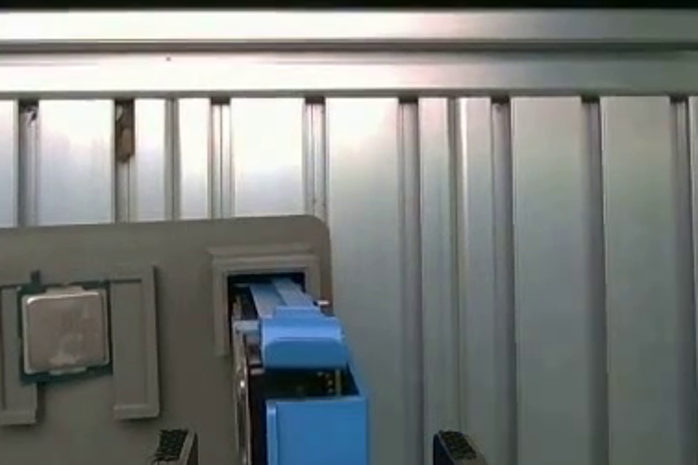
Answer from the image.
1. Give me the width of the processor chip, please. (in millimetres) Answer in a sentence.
That'd be about 33 mm.
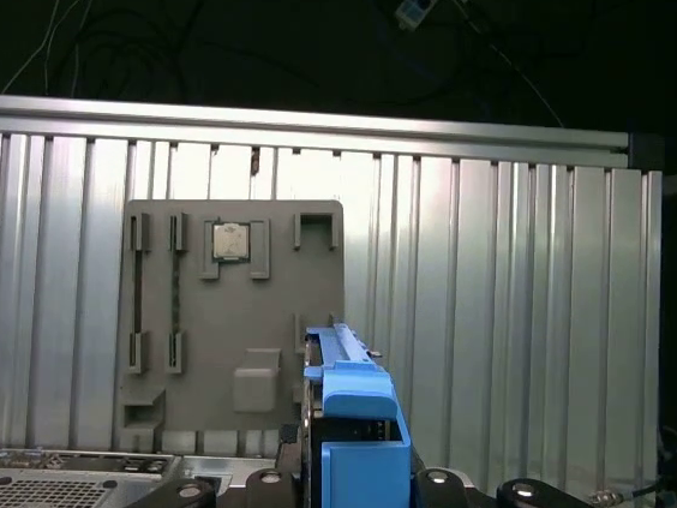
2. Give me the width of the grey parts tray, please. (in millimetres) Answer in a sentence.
That'd be about 177 mm.
